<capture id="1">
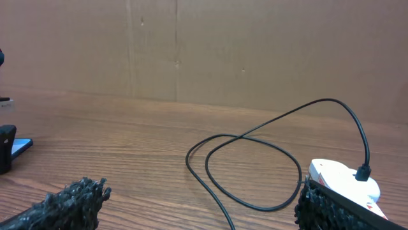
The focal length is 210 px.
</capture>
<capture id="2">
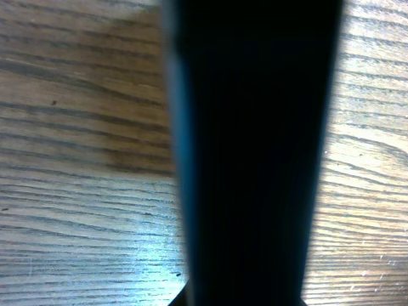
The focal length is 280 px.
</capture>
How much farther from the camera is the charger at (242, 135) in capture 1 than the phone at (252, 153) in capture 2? 34.9 cm
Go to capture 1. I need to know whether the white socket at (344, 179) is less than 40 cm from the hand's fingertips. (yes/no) yes
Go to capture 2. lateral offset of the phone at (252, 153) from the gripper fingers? 0.4 cm to the right
